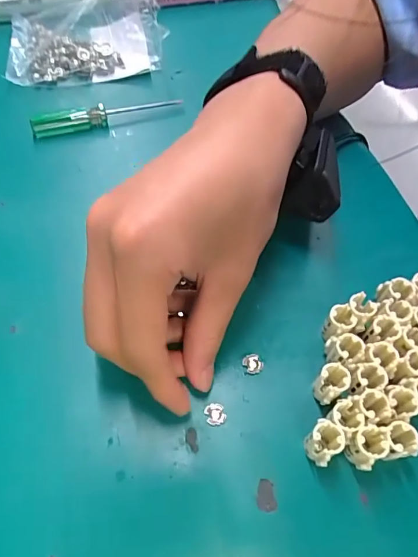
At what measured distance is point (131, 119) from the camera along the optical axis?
1.113 ft

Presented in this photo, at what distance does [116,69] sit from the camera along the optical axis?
365 mm

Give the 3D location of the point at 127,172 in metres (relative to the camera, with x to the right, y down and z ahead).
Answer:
(-0.060, -0.078, 0.311)

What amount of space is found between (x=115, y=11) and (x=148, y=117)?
0.109 metres

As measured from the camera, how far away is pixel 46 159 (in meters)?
0.313

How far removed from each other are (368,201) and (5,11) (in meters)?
0.362

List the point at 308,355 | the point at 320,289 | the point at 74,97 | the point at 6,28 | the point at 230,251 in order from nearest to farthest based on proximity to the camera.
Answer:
the point at 230,251 → the point at 308,355 → the point at 320,289 → the point at 74,97 → the point at 6,28

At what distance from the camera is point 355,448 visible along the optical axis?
0.199m

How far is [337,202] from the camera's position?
248 millimetres

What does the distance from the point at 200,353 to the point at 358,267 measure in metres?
0.131

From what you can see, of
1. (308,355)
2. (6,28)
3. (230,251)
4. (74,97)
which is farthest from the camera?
(6,28)

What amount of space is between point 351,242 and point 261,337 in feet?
0.323

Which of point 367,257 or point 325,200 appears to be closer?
point 325,200

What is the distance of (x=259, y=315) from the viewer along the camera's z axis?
25.1 cm

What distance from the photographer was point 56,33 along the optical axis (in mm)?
367

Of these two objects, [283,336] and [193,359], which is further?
[283,336]

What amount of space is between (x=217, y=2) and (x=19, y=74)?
0.219 meters

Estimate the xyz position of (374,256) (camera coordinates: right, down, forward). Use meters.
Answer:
(0.109, -0.014, 0.288)

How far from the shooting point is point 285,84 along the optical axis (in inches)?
8.65

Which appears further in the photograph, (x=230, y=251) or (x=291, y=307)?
(x=291, y=307)

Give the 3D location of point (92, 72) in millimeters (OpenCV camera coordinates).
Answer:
(-98, -174, 358)

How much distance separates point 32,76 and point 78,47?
0.049 m

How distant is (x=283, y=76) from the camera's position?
0.722 ft
